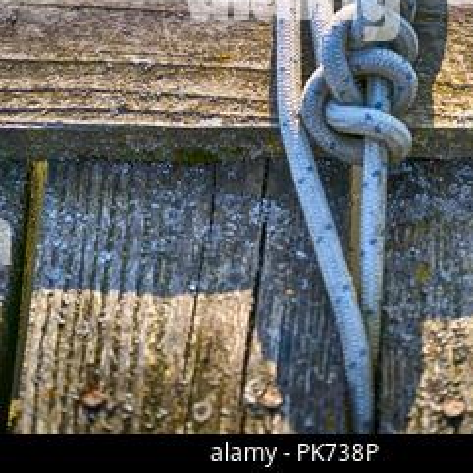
Along the camera's viewing axis, the weathered wood plank seen at column 177, row 307 is 0.755m out.
Measured across, the weathered wood plank seen at column 177, row 307 comes to 0.135m.
